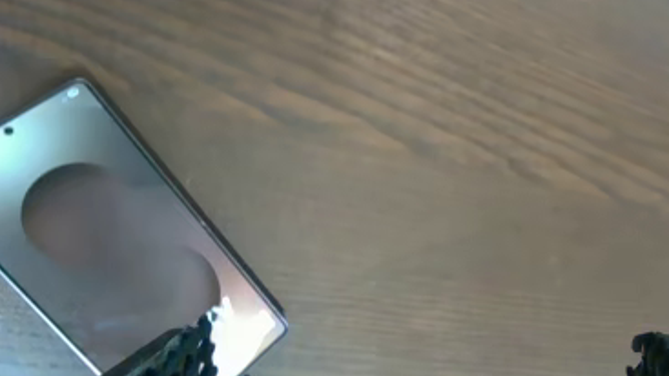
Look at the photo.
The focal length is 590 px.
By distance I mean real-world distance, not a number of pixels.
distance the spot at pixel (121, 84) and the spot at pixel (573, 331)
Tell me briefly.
~33.7 cm
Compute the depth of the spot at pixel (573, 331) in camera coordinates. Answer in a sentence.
It's roughly 41.8 cm from the lens.
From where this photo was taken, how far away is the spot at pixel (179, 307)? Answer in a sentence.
The depth is 31.1 cm.
